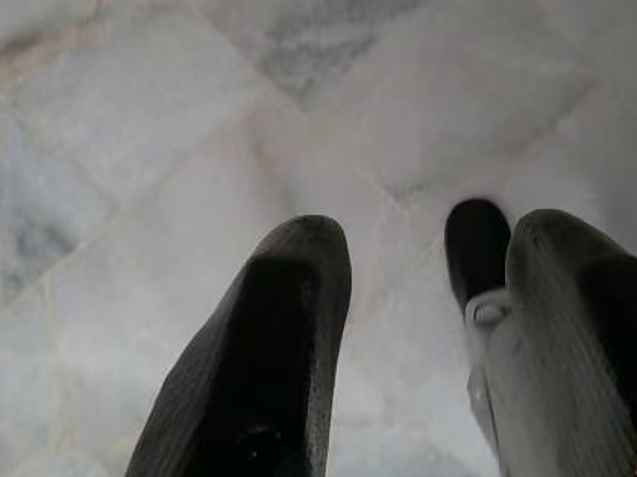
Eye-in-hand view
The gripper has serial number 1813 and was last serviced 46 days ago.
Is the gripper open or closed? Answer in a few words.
It is open.
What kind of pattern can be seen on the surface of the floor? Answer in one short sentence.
The floor has a marble-like pattern of veins and cloudy patches.
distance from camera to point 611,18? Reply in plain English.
Approximately 60.7 centimeters.
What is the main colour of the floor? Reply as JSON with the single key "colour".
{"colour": "grey"}
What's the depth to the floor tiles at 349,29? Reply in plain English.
Roughly 67.2 centimeters.
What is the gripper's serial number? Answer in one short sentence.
The gripper's serial number is 1813.
